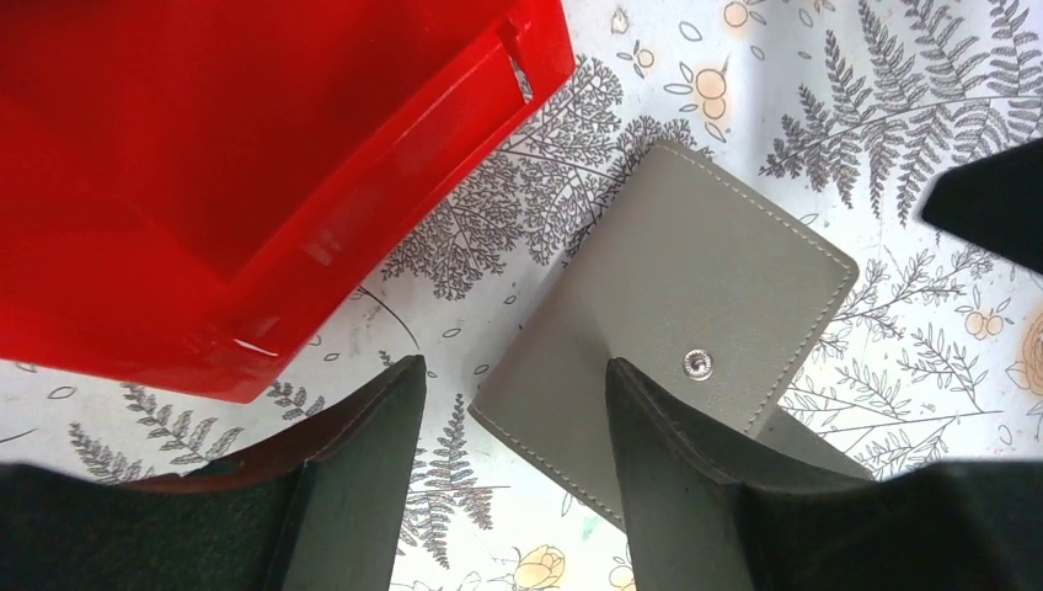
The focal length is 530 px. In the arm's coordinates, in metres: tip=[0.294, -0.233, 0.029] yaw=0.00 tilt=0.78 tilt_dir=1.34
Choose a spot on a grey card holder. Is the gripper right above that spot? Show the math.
Grey card holder: pixel (700, 273)
Where the gripper would land: (508, 358)
Offset right in the picture ≈ 0.056 m
Offset up in the picture ≈ 0.025 m
Picture right, in the arm's axes = (cos(yaw), sin(yaw)) = (cos(0.00), sin(0.00)) = (1.000, 0.000)
Picture up, in the arm's axes = (-sin(yaw), cos(yaw)) = (0.000, 1.000)
Move = offset right × picture right + offset up × picture up = 0.056 × (1.000, 0.000) + 0.025 × (0.000, 1.000) = (0.056, 0.025) m
New position = tip + move = (0.294, -0.233) + (0.056, 0.025) = (0.350, -0.208) m
Distance to move = √(0.056² + 0.025²) = 0.061 m
Lined up (within 0.02 m)? 0.061 ≥ 0.02, so no
